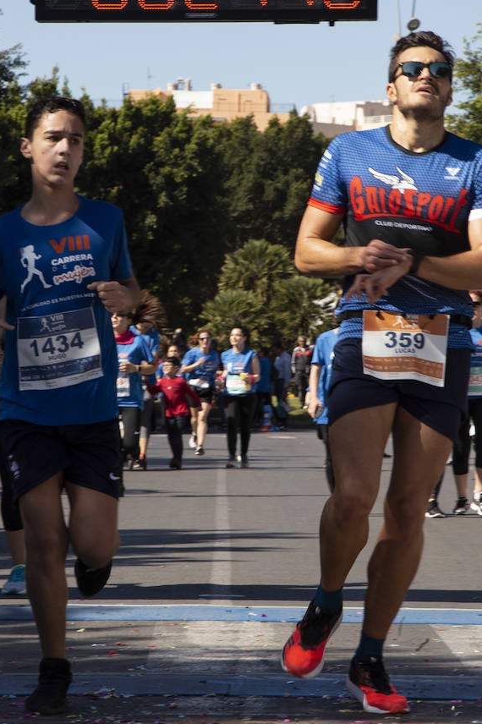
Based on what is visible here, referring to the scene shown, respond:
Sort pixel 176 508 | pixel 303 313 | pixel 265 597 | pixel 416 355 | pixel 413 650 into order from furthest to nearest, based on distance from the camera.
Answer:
pixel 303 313 > pixel 176 508 > pixel 265 597 > pixel 413 650 > pixel 416 355

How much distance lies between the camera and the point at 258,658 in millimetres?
6466

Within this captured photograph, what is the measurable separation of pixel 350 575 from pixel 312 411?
17.3ft

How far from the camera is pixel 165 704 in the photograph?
18.2 ft

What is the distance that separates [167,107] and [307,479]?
4563 centimetres

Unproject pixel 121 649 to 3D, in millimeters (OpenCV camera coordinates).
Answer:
(-466, 1117, 6720)

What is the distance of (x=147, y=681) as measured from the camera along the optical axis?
5.93 m

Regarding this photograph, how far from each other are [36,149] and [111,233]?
1.27ft

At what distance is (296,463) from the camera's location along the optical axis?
2344 cm

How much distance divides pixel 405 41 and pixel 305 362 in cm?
3843

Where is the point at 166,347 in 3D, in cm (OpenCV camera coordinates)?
(-131, -26, 2987)

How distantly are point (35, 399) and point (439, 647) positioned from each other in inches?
85.6

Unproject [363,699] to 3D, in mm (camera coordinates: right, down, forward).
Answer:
(381, 1052, 5376)

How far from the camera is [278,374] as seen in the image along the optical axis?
136 ft

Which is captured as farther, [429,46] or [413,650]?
[413,650]

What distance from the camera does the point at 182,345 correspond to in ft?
125

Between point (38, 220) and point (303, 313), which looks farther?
point (303, 313)

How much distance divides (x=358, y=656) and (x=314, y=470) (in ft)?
53.6

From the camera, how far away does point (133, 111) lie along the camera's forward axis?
207 ft

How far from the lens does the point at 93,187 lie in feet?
200

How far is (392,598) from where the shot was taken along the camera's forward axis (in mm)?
5461

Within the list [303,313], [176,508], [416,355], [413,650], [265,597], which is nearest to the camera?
[416,355]

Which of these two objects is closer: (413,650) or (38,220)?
(38,220)
